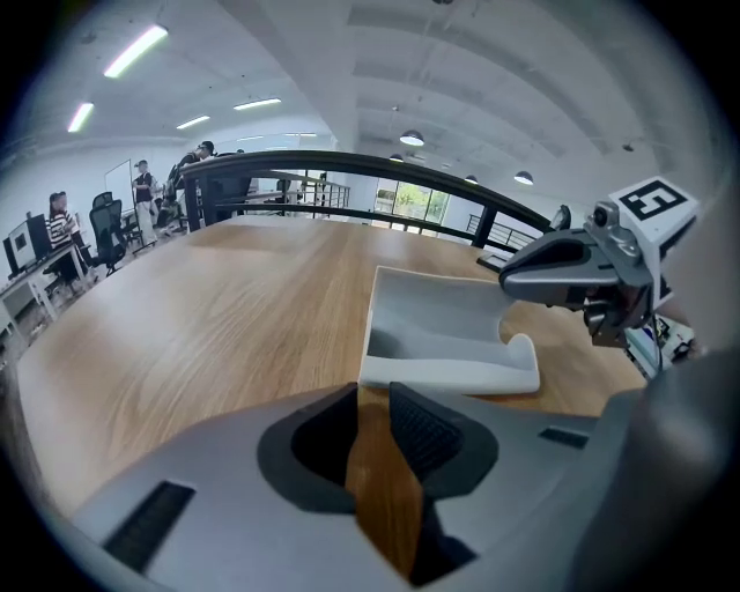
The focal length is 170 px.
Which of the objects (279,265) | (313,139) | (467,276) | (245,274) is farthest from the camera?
(313,139)

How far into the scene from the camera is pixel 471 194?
62.9cm

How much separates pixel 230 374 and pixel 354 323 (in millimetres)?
121

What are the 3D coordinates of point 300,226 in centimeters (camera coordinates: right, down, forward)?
(-21.9, -22.6, 50.5)

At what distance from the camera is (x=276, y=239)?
36.6 centimetres

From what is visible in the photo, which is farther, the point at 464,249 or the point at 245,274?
the point at 464,249

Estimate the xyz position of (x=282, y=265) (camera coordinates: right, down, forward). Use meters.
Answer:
(-0.142, -0.052, 0.265)

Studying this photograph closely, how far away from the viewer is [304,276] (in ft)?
0.798

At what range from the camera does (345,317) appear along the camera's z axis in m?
0.185

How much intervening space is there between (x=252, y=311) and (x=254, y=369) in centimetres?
7.6

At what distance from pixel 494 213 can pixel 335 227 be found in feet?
2.394

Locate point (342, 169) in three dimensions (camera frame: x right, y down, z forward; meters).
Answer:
(-0.107, -0.519, 0.606)

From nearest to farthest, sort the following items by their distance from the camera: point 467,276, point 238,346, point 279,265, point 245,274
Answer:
point 238,346 → point 245,274 → point 279,265 → point 467,276

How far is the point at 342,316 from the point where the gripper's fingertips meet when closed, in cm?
9.0

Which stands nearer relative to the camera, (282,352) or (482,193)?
(282,352)

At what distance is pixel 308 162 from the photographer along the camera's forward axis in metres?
0.578

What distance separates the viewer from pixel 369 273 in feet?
0.925

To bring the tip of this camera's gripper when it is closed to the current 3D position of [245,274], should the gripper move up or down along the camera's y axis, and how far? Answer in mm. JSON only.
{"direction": "up", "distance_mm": 87}

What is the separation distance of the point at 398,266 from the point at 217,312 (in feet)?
0.956

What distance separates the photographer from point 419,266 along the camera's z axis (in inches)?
13.68

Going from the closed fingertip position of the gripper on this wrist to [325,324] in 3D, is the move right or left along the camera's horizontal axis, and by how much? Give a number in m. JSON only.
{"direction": "left", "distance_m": 0.052}

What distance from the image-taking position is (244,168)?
1.875 feet

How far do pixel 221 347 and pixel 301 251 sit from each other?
24.0cm

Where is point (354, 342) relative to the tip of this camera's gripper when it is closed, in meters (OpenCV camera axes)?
(-0.022, -0.011, 0.047)

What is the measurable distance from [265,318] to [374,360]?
12.2 centimetres

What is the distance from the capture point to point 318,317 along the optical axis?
0.584ft
